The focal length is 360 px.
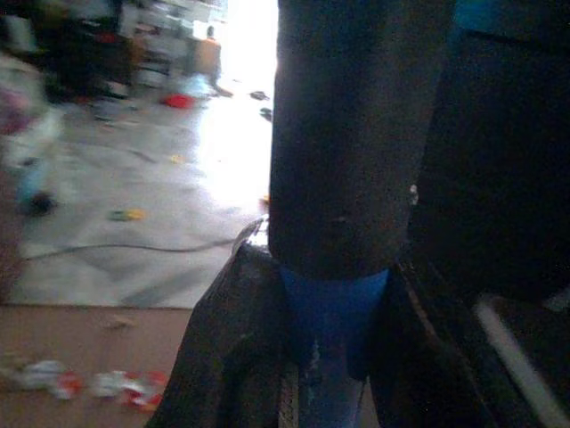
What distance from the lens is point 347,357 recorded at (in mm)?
72

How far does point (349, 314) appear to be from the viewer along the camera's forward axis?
6.6 centimetres

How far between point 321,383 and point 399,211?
40 millimetres

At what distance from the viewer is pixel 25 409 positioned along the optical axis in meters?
0.858

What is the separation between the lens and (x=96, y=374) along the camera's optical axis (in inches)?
37.40

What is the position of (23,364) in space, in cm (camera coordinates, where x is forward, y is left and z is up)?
(93.2, 66.7, -39.6)

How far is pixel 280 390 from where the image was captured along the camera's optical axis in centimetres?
6.2

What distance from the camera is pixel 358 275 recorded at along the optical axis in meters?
0.062

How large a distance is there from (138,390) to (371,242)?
105.1 cm

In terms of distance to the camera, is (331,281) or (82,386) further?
(82,386)

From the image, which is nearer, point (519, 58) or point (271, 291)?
point (271, 291)

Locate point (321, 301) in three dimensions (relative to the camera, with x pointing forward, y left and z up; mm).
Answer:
(64, -7, -16)

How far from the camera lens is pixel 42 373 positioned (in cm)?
91.6

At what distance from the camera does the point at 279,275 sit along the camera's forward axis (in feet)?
0.221

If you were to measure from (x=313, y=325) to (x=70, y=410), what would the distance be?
106.0 centimetres

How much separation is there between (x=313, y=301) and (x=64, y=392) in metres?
1.088

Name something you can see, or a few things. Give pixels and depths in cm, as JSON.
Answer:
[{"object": "blue handle", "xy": [328, 311], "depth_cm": 6.5}]
